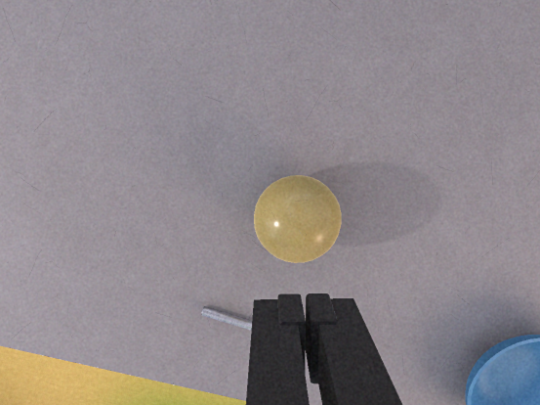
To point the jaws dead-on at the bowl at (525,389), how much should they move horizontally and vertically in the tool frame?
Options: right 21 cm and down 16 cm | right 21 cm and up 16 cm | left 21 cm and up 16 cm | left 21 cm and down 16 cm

right 21 cm and down 16 cm

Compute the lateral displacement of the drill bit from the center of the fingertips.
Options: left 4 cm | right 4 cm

left 4 cm

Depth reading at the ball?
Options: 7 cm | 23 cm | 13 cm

23 cm

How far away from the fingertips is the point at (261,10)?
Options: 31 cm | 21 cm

21 cm

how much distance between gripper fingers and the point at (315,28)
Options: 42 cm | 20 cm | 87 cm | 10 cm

20 cm

